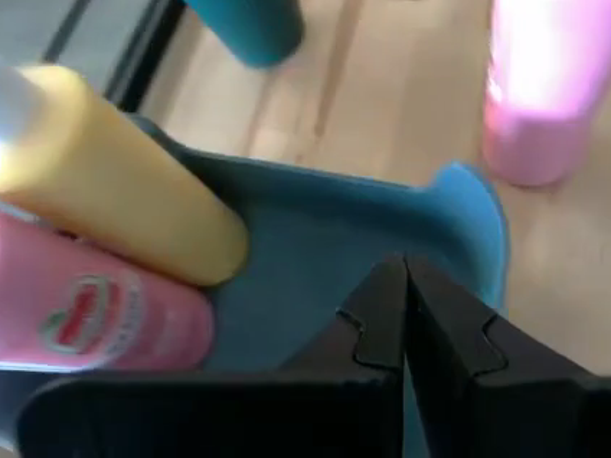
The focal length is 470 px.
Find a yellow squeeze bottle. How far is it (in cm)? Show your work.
Pixel: (101, 177)
Opposite edges: (43, 219), (100, 96)
Span in pixels = sqrt((100 - 43)**2 + (219 - 96)**2) = 136 px
True span ~ 4.5 cm
Distance from the camera = focal length * true span / span in pixels = 470 * 4.5 / 136 = 15.6 cm
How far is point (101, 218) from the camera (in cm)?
16.3
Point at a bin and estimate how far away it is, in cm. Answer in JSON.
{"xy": [332, 229], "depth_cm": 25.9}
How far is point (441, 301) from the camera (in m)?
0.079
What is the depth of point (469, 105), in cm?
27.8
